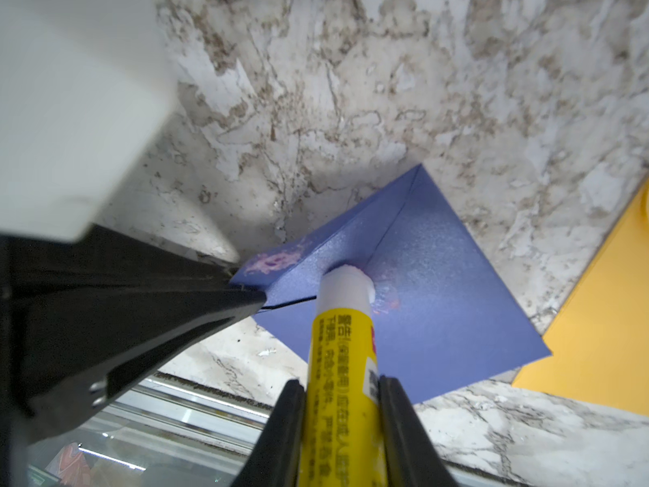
Give me the depth of the spot at pixel (458, 275). I need it in cm.
Looks like 11.4 cm.
Need the closer of the glue stick at (342, 350) and the spot at pixel (549, 468) to the camera.
The glue stick at (342, 350) is the nearer one.
closest to cam between the spot at pixel (169, 211) and the spot at pixel (433, 220)?
The spot at pixel (433, 220) is the nearer one.
distance from the spot at pixel (229, 287) to the glue stick at (342, 350) (cm)?
Straight line: 6.6 cm.
depth of the spot at pixel (445, 256)
I need it in cm.
The depth is 11.1 cm.
Guess how far the spot at pixel (550, 317) is from the lens. I need it in cm.
Somewhere near 12.0 cm.
